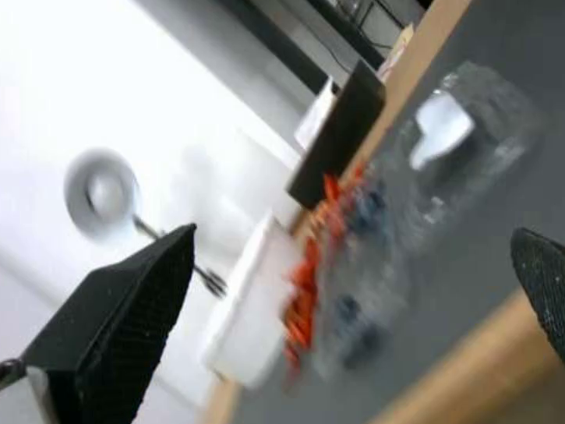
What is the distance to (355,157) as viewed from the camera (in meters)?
0.712

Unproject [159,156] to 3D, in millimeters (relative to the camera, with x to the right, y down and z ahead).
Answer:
(-334, -114, 1073)

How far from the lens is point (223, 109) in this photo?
3.222ft

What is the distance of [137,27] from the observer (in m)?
0.946

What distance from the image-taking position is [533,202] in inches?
8.04

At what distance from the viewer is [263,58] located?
3.708 ft

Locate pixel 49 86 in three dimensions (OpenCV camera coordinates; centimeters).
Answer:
(-60.9, -24.8, 105.5)

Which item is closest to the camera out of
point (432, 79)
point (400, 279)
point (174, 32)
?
point (400, 279)

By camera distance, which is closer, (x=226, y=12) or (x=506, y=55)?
(x=506, y=55)

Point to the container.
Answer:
(381, 264)

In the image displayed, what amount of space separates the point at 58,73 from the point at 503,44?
106.2cm

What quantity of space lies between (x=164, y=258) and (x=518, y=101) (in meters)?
0.271

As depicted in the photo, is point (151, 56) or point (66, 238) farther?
point (66, 238)

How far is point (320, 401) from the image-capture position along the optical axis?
0.360m

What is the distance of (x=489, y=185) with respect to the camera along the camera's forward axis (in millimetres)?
254

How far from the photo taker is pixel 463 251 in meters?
0.249

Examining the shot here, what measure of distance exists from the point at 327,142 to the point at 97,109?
2.232ft

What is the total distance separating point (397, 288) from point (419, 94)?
0.284 metres
